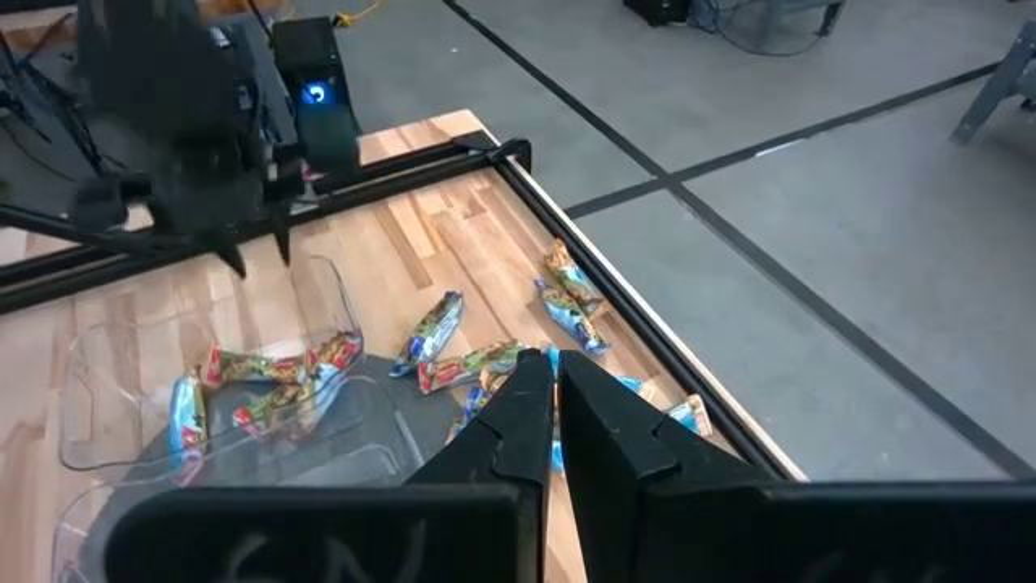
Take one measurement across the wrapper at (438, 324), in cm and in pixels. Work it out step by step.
Real span ≈ 12.1 cm
Edges: (403, 375), (459, 294)
Apparent span = sqrt((459 - 403)^2 + (375 - 294)^2) = 98 px
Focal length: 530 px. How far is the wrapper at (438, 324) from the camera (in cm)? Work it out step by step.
Distance from the camera = focal length * real span / apparent span = 530 * 12.1 / 98 = 65.4 cm
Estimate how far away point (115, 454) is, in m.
0.530
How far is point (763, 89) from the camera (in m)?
2.855
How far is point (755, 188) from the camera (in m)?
2.244
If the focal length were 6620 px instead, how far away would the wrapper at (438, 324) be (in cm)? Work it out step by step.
Distance from the camera = focal length * real span / apparent span = 6620 * 12.1 / 98 = 817.4 cm
